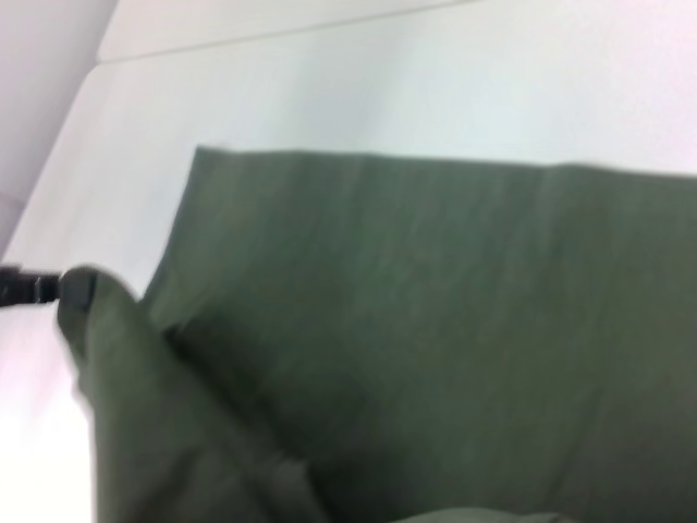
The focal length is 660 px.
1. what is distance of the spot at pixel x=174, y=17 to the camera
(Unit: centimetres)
78.4 cm
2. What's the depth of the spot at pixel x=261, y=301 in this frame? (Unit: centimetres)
48.9 cm
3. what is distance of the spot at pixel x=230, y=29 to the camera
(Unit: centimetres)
69.0 cm
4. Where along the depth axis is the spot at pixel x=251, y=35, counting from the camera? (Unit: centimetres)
66.0 cm
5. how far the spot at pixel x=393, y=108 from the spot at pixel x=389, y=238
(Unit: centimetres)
10.8 cm
